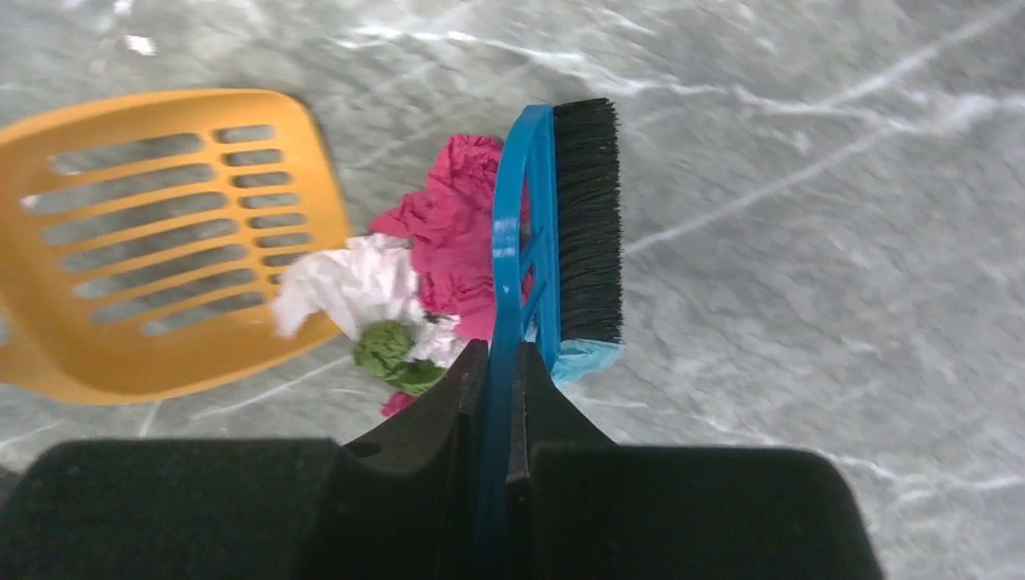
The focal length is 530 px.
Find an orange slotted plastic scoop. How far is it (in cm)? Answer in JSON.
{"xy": [172, 193], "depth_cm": 19.2}
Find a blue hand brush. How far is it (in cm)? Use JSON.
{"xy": [543, 138], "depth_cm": 15.1}
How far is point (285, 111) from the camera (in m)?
0.179
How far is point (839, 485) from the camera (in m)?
0.033
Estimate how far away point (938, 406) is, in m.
0.255
